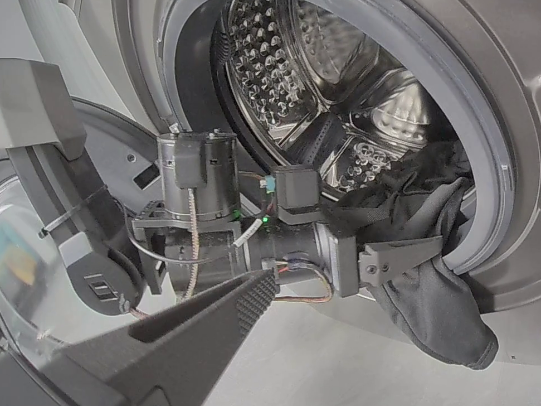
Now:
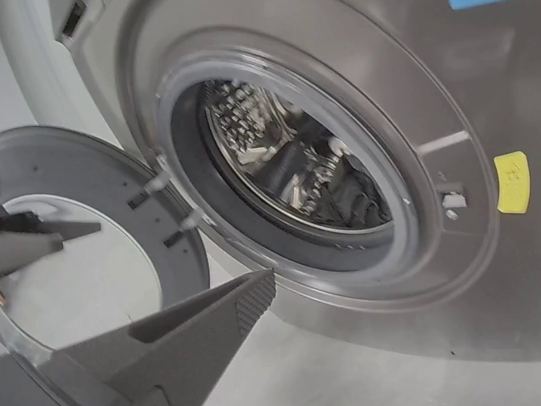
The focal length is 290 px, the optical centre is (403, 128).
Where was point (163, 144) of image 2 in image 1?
[172, 109]
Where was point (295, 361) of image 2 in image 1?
[329, 355]
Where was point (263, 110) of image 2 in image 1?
[295, 79]
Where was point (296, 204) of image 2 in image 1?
[333, 182]
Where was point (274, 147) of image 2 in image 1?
[307, 120]
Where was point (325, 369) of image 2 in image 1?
[363, 367]
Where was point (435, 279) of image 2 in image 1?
[521, 274]
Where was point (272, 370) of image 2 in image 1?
[305, 365]
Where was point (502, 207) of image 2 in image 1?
out of view
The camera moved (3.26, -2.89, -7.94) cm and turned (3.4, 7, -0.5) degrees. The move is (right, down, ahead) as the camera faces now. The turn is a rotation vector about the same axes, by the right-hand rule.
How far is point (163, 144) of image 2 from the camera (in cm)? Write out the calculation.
In image 1: (172, 109)
Lens distortion: too large to triangulate
Depth by eye ~ 30.9 cm
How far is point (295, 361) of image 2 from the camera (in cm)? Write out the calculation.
In image 1: (329, 355)
Lens distortion: too large to triangulate
Depth by eye ~ 53.4 cm
